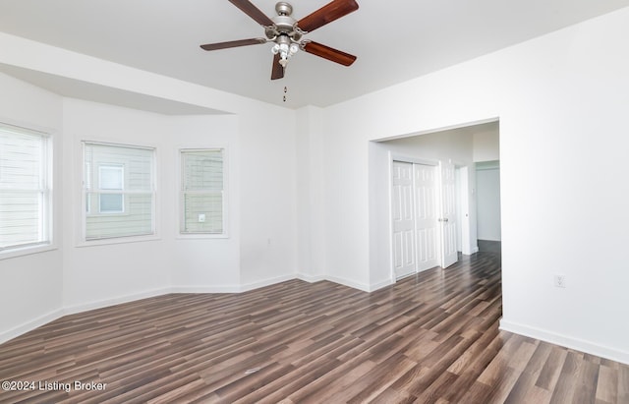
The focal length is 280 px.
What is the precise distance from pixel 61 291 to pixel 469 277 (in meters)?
5.79

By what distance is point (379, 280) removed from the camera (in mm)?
4359

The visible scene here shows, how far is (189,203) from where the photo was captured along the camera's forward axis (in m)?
4.30

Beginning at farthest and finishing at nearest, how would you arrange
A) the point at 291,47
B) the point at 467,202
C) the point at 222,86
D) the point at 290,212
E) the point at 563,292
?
the point at 467,202 > the point at 290,212 > the point at 222,86 > the point at 563,292 > the point at 291,47

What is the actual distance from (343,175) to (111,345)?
11.6 ft

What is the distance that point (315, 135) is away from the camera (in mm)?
4797

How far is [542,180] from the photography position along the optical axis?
2727mm

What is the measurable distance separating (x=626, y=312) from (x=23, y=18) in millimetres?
5603

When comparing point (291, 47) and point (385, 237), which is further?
point (385, 237)

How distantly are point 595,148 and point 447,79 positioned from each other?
61.8 inches

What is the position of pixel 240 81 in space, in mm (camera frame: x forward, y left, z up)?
(3701, 967, 1575)

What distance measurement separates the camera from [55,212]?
10.9ft

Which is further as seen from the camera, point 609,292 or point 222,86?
point 222,86

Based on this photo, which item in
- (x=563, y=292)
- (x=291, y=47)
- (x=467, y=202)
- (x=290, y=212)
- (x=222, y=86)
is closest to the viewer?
(x=291, y=47)

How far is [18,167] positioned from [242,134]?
100.0 inches

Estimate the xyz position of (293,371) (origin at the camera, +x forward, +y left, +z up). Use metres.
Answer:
(2.30, 0.17, -1.37)

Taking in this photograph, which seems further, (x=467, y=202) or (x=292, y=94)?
(x=467, y=202)

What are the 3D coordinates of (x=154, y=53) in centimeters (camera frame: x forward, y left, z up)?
(299, 168, 156)

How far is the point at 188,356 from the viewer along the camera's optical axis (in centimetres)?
254

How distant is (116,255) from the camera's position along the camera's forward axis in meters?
3.80

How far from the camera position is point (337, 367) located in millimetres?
2340

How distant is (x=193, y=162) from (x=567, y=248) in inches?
181

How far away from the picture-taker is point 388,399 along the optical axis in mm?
1953
